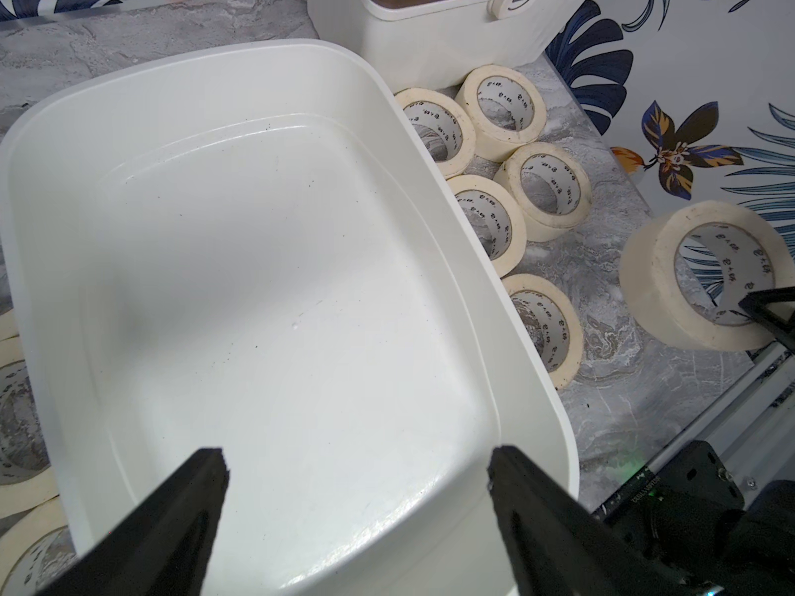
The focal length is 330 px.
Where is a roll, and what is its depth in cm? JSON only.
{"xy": [744, 243], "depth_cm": 28.1}
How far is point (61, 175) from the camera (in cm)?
28.3
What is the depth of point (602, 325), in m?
0.397
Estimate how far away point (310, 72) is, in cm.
34.2
